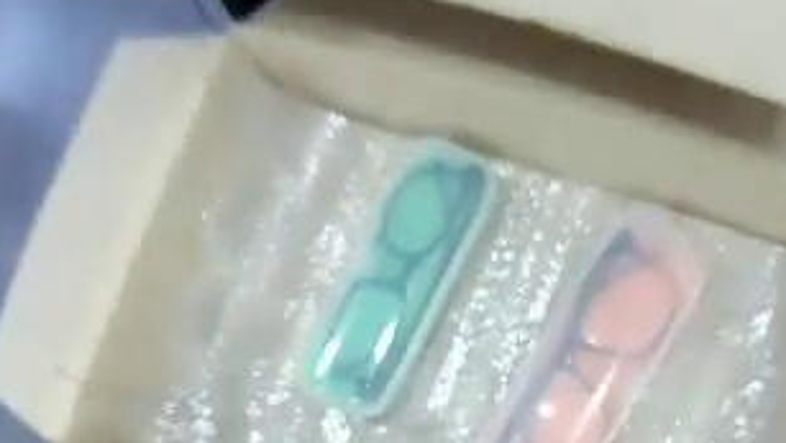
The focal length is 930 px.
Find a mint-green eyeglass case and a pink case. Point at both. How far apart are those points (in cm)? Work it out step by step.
Mint-green eyeglass case: at (441, 201), depth ≈ 53.1 cm
Pink case: at (610, 329), depth ≈ 51.1 cm
Offset in the image plane ≈ 12.0 cm
Depth offset = 53.1 − 51.1 = 2.0 cm
Straight-line distance = √(offset in the image plane² + depth offset²) = √(12.0² + 2.0²) = 12.2 cm
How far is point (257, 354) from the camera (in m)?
0.552
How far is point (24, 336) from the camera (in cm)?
51.5
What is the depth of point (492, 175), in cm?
53.8
